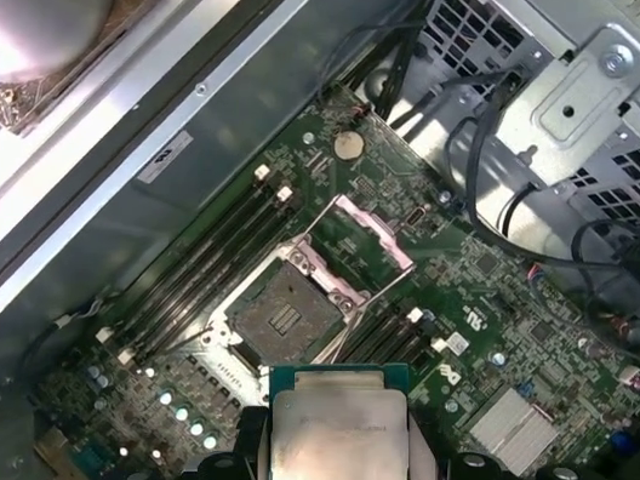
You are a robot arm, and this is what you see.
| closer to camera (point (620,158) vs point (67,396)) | point (620,158) |
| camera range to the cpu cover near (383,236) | 33 cm |
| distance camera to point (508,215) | 33 cm |
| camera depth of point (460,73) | 33 cm |
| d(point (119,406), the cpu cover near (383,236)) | 21 cm |
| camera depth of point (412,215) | 32 cm |
